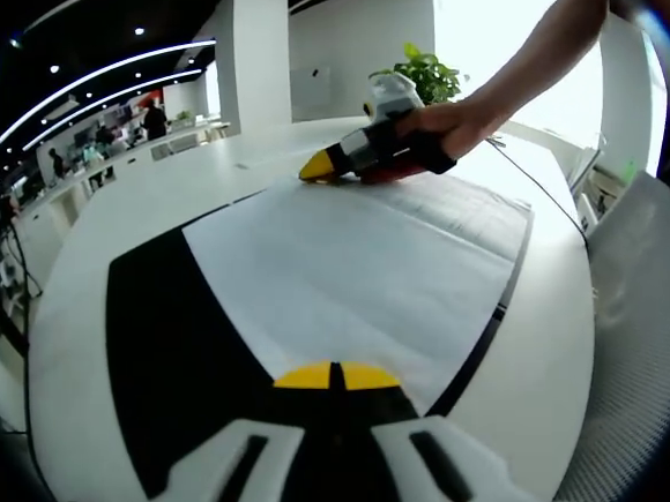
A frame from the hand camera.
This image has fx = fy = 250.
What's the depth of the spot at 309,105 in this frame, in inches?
It's about 120 inches away.
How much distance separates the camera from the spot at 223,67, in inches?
About 81 inches from the camera.
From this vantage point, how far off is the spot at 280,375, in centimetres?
Roughly 11 centimetres.
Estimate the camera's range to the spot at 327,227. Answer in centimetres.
I'd estimate 23 centimetres.
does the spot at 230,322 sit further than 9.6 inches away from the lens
no
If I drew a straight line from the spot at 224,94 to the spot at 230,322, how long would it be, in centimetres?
Around 313 centimetres.
